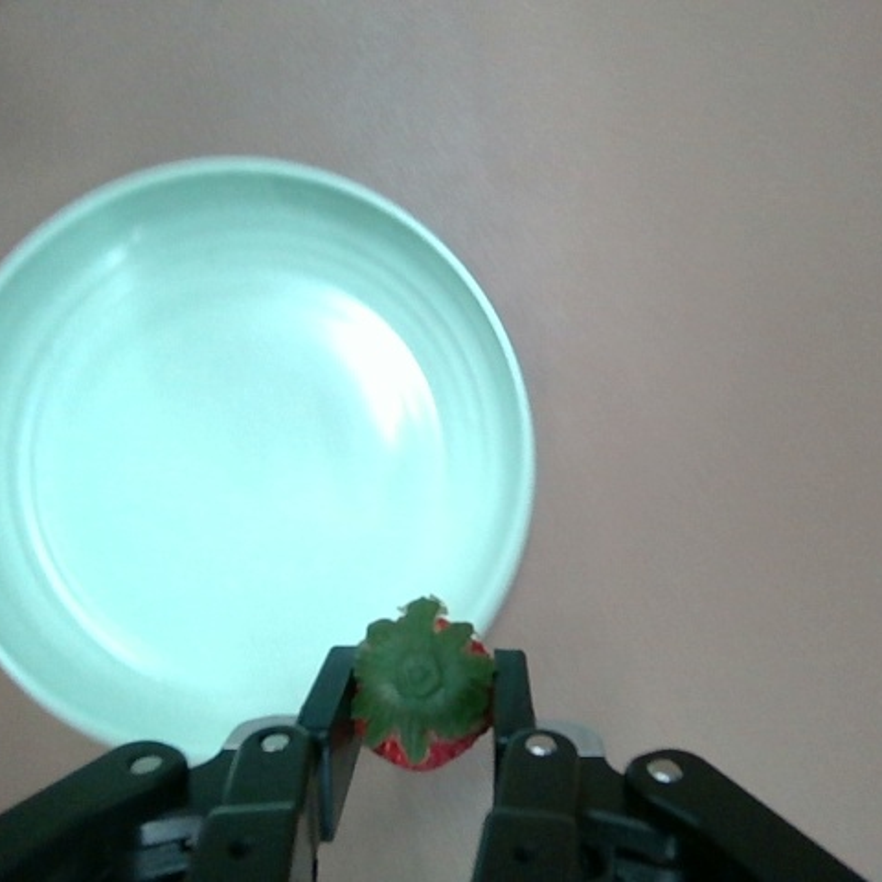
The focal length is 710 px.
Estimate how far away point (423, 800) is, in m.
0.253
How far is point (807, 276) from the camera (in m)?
0.267
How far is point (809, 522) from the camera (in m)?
0.262
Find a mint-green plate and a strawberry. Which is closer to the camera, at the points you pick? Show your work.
Mint-green plate: pixel (230, 430), depth ≈ 25.3 cm
Strawberry: pixel (421, 702), depth ≈ 13.5 cm
Comparison: 13.5 < 25.3
Answer: strawberry
